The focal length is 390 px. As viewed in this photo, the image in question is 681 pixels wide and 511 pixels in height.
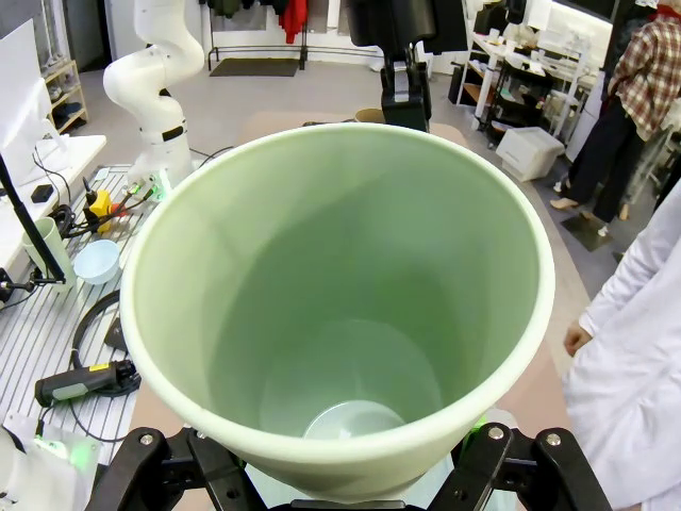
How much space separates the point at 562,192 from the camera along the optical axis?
2.42 metres

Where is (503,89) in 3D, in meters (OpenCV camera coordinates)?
(1.242, -1.366, 2.632)

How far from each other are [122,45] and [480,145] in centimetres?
387.0

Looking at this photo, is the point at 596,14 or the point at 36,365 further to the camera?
the point at 596,14

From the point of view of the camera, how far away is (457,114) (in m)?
3.25

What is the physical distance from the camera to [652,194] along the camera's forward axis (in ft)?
8.89

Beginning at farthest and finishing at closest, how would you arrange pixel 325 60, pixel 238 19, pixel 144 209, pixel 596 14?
pixel 325 60 → pixel 238 19 → pixel 596 14 → pixel 144 209

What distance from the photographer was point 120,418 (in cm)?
54.8

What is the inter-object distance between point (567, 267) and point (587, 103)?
5.066 feet

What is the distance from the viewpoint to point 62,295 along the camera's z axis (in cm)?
70.2

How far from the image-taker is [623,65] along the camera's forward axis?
1.43m

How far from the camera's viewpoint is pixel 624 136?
1.74 metres

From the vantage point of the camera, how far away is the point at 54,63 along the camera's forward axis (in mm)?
2250

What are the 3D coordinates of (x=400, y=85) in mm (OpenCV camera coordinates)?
(37, -120, 239)

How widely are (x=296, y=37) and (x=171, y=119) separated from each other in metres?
3.58

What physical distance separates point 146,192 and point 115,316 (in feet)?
1.16

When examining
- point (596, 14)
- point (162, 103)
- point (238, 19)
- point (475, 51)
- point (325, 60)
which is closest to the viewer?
point (162, 103)

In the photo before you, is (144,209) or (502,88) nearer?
(144,209)

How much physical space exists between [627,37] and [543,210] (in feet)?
4.10

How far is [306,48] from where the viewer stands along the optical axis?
379.1 cm

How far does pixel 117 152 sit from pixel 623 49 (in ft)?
10.93

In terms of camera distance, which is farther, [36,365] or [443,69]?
[443,69]

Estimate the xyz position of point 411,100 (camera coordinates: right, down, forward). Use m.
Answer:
(0.044, -0.109, 0.239)
